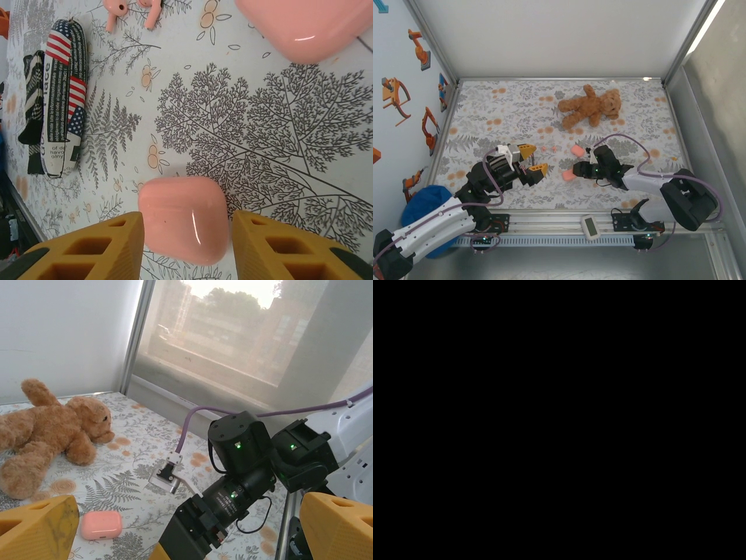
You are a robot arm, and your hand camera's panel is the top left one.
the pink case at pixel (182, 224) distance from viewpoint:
112 mm
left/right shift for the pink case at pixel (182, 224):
left by 3 mm
